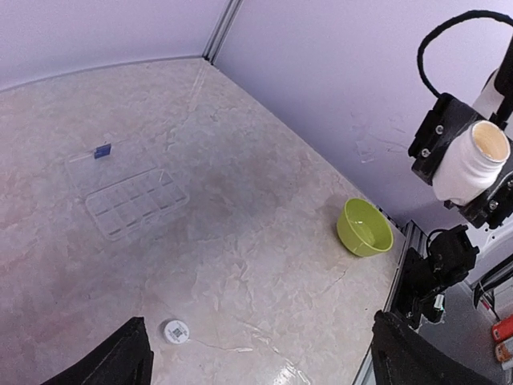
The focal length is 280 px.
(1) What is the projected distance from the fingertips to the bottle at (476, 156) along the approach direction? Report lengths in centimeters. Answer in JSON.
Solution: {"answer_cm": 2.7}
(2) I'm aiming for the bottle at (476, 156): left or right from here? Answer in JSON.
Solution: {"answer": "right"}
